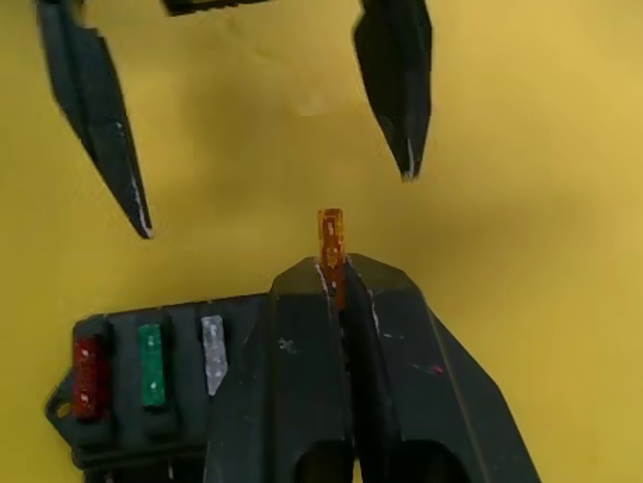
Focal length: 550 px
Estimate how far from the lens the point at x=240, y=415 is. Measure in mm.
Somewhere near 63 mm.
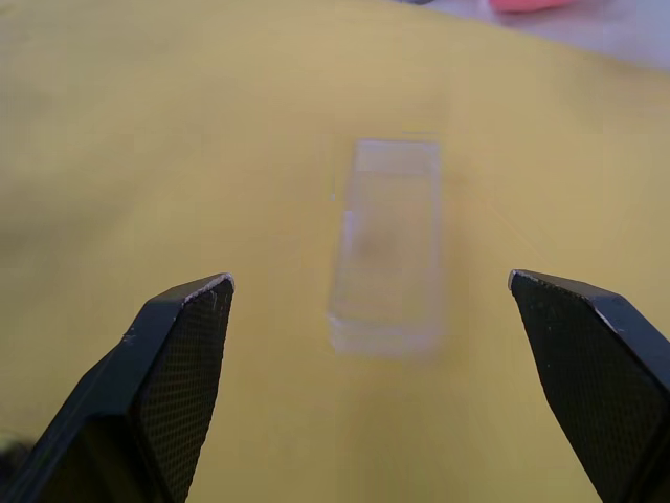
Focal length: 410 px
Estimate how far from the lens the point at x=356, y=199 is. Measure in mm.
Somewhere near 200 mm.
